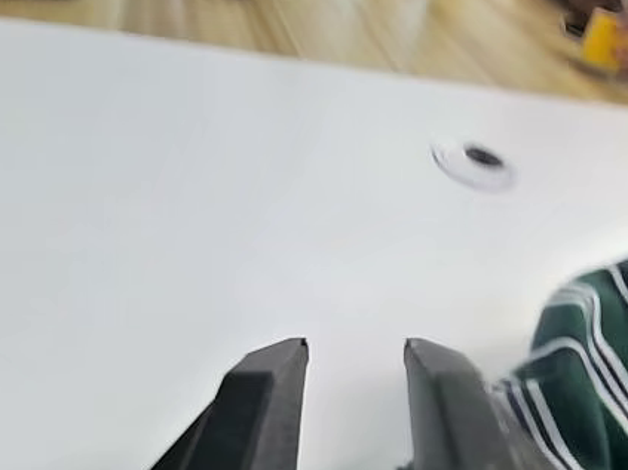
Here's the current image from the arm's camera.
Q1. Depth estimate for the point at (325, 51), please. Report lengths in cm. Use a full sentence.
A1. Measured from the camera, the point at (325, 51) is 39.7 cm away.

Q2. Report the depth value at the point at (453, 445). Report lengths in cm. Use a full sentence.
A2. Measured from the camera, the point at (453, 445) is 5.9 cm away.

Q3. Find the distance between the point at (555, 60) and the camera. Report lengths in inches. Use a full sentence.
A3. Relative to the camera, the point at (555, 60) sits at a depth of 21.1 in.

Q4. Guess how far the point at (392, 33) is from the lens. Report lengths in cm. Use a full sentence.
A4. Along the camera's viewing axis, the point at (392, 33) is 47.3 cm out.

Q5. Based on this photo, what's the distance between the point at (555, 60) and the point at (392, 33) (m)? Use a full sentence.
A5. A straight line from the point at (555, 60) to the point at (392, 33) would be 0.208 m long.

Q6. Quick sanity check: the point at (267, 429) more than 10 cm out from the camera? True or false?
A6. false

